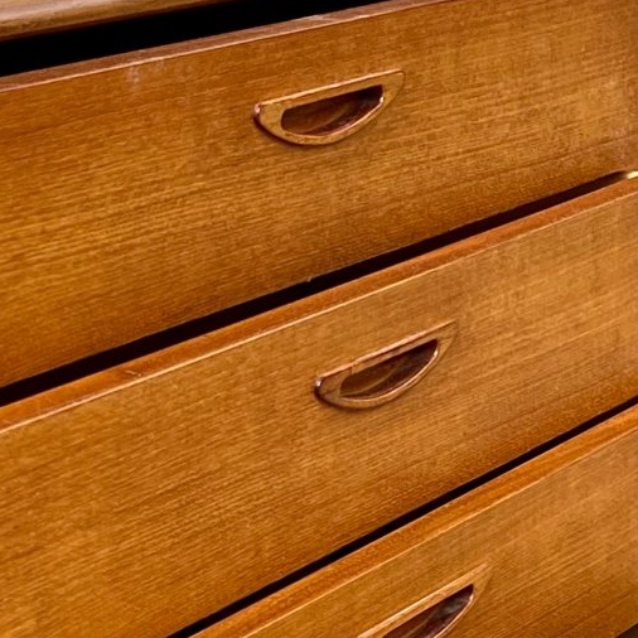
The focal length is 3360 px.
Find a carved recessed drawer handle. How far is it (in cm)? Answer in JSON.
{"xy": [327, 110], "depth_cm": 169.6}
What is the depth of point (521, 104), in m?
1.833
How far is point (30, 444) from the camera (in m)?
1.491
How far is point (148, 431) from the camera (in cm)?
155.8
